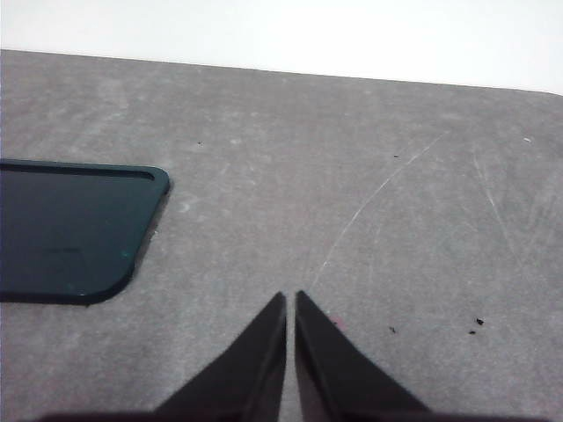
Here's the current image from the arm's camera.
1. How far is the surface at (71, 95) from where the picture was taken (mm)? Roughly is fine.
That's 525 millimeters.
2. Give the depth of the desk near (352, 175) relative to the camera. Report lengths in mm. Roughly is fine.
Its depth is about 417 millimeters.
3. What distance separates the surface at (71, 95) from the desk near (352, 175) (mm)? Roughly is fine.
It comes to 386 millimeters.
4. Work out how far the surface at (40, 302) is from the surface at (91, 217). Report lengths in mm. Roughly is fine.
85 millimeters or so.
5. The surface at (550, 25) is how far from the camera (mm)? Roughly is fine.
643 millimeters from the camera.
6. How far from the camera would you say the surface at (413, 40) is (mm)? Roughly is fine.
661 millimeters, roughly.
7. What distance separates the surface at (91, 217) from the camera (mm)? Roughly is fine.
The surface at (91, 217) sits about 319 millimeters away.
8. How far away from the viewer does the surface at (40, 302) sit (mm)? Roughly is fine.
About 253 millimeters from the camera.
